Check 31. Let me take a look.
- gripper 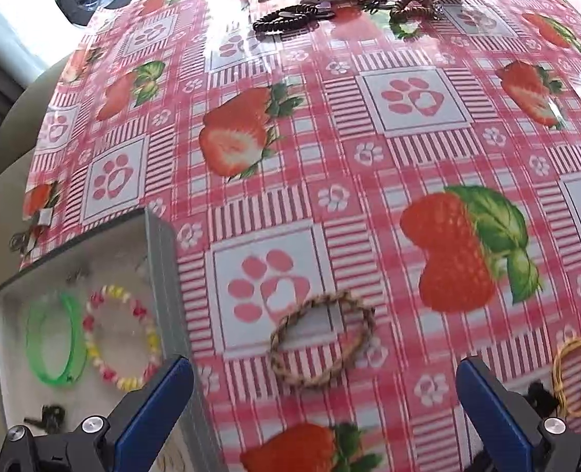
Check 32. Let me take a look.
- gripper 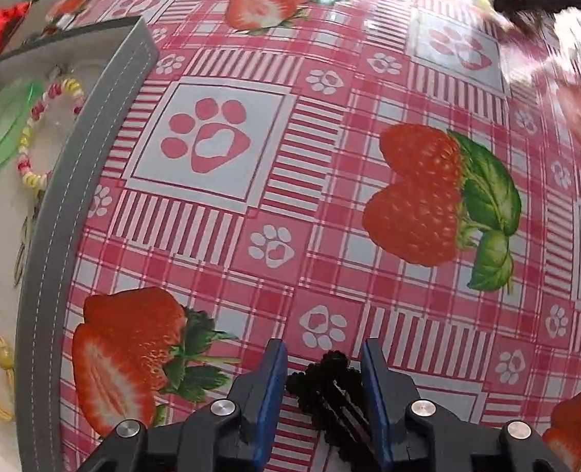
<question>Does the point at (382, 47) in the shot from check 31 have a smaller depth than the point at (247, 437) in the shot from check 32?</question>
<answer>Nope</answer>
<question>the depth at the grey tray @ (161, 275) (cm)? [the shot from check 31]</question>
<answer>~17.5 cm</answer>
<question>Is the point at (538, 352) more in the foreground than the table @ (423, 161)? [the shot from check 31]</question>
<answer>Yep</answer>
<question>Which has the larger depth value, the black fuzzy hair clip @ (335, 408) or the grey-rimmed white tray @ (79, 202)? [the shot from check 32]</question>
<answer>The grey-rimmed white tray</answer>
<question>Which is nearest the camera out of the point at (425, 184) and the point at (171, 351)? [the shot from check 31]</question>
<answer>The point at (171, 351)</answer>
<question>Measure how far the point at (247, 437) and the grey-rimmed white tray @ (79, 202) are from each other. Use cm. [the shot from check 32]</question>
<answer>~13.2 cm</answer>
